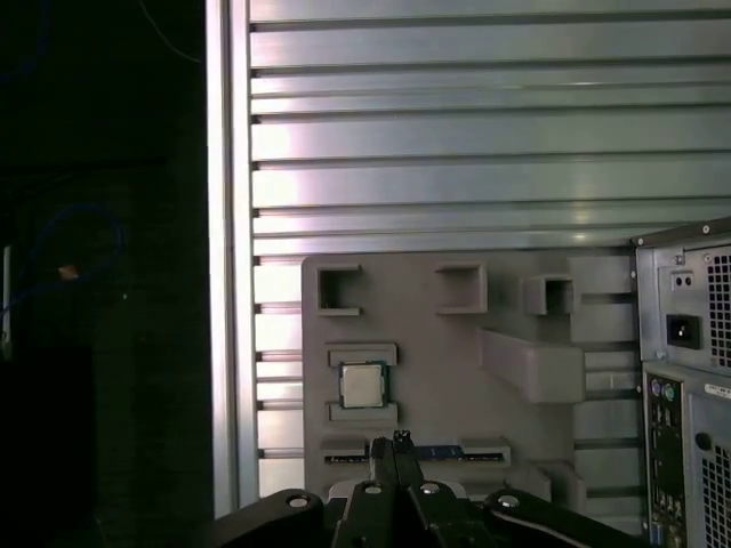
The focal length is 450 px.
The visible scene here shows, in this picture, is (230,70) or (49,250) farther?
(49,250)

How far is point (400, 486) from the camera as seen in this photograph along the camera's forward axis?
119 millimetres

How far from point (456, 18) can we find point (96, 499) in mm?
1405

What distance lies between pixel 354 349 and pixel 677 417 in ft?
0.789

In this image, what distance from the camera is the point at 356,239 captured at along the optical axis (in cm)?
37.7

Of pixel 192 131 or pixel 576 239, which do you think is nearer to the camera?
pixel 576 239

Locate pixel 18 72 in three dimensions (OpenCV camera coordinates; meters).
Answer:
(-0.971, -0.580, 1.251)

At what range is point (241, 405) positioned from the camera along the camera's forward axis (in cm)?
37.3

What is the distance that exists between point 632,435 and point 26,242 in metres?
1.458

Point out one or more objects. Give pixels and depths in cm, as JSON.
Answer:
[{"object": "fixture", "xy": [456, 367], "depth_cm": 36.6}, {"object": "cpu", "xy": [362, 387], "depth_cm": 35.2}]

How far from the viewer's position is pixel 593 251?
375mm

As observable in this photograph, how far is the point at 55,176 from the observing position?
1235 millimetres

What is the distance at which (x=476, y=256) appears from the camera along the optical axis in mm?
373

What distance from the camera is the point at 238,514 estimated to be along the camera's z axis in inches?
3.83

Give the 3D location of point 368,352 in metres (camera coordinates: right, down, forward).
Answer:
(0.002, 0.058, 0.358)

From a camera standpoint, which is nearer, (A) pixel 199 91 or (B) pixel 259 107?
(B) pixel 259 107

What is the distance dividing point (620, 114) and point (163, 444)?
49.99 inches

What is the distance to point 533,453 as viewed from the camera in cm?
36.4
